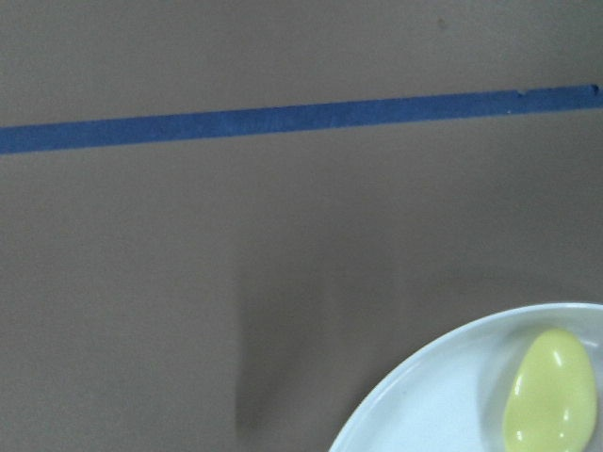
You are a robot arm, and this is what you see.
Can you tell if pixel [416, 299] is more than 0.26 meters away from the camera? No.
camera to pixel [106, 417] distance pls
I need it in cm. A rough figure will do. Estimated at 16 centimeters.
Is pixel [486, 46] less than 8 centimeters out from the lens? No.
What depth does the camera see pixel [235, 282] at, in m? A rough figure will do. The camera is 0.16 meters from pixel [235, 282].
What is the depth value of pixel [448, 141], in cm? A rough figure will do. I'd estimate 17 centimeters.
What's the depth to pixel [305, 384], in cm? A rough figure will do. It's roughly 17 centimeters from the lens.
